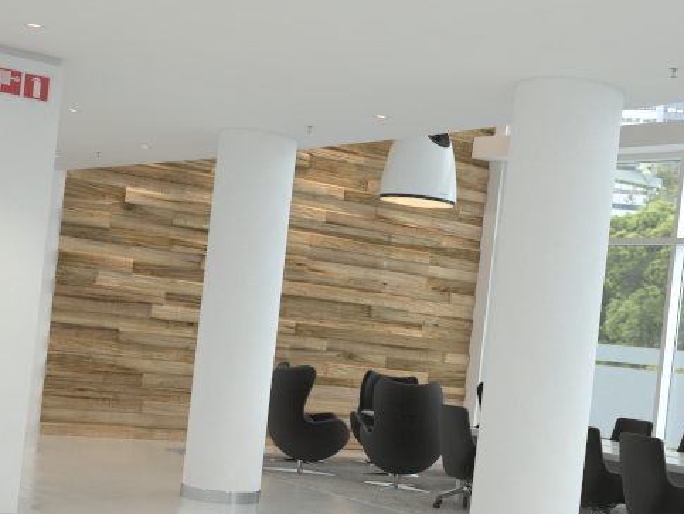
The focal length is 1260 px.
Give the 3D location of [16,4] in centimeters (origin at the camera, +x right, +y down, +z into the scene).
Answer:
(-181, -140, 731)

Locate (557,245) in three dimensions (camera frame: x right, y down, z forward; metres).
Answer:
(1.25, -0.07, 7.28)

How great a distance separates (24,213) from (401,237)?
941 centimetres

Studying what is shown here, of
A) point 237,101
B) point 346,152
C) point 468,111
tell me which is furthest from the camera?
point 346,152

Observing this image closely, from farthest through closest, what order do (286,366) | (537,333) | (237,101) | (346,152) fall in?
1. (346,152)
2. (286,366)
3. (237,101)
4. (537,333)

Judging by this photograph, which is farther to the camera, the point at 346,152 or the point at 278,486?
the point at 346,152

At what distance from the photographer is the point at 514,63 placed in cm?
719

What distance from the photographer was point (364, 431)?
12734 millimetres

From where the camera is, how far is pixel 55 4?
720cm

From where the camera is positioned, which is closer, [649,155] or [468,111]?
[468,111]

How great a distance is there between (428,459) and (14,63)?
19.8 ft

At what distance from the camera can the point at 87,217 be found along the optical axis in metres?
15.1

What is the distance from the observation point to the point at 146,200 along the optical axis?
15.5 metres

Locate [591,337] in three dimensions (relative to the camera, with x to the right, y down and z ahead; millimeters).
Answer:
(1478, 477, 7361)

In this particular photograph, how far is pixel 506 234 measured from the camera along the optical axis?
7.49m

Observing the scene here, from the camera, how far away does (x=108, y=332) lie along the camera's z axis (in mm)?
15297

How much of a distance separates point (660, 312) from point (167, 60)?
30.4ft

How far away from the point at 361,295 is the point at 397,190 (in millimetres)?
3546

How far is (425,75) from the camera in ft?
25.6

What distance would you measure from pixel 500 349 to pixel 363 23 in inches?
80.8

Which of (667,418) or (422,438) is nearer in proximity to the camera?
(422,438)

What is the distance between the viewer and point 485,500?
7312 millimetres

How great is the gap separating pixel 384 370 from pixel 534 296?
10112mm
